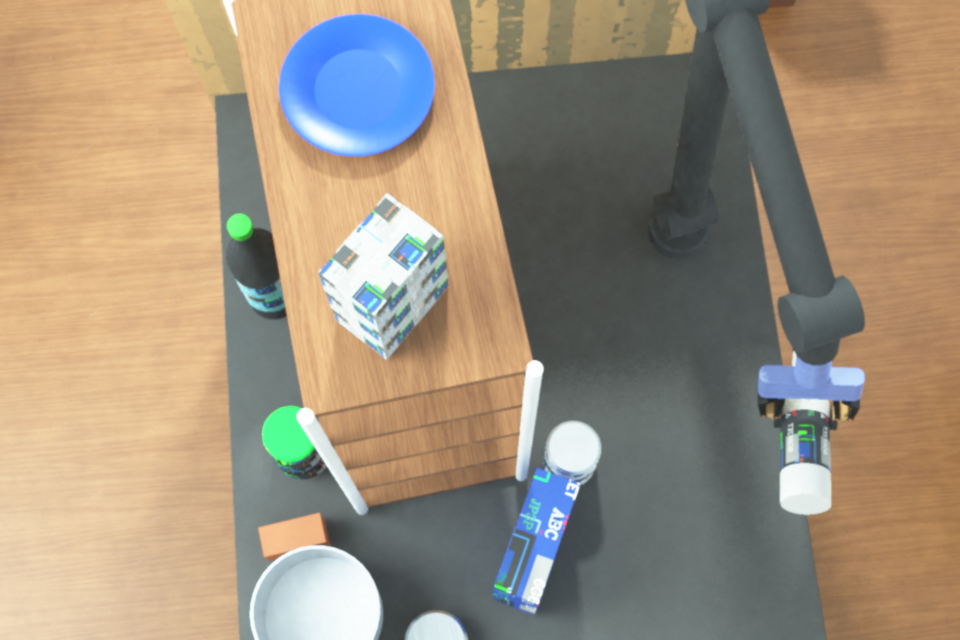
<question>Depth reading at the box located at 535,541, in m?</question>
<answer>Around 1.76 meters.</answer>
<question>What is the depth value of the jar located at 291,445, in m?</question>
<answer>Approximately 1.85 meters.</answer>
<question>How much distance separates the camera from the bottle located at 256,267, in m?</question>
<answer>About 1.84 meters.</answer>
